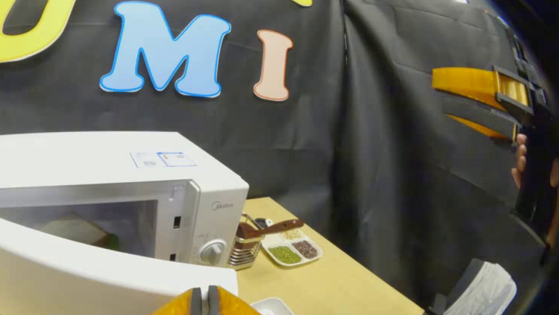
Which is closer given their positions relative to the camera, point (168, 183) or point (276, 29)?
point (168, 183)

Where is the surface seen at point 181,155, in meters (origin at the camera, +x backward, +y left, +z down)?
(-0.371, 0.158, -0.006)

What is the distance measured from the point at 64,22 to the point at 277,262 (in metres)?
0.849

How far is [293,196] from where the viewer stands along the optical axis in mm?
990

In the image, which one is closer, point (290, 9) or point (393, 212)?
point (290, 9)

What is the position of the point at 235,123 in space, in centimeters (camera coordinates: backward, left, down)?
(-77.2, 13.8, -12.6)

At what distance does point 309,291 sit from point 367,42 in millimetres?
1086

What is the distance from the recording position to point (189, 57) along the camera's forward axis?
602 millimetres

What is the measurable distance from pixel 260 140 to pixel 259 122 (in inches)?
2.87

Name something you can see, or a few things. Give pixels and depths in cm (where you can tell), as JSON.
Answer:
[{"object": "wire basket", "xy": [245, 250]}, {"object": "white microwave", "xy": [144, 169], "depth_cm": 27.8}, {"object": "wooden table", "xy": [348, 298], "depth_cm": 47.5}]

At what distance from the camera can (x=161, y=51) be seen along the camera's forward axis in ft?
1.772

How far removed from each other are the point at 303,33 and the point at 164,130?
724 millimetres

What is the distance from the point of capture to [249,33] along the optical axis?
723 millimetres

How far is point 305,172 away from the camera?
3.307 feet

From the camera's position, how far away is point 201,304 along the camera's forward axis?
0.100m

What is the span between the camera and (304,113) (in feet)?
3.170

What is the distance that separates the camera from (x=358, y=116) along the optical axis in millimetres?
966
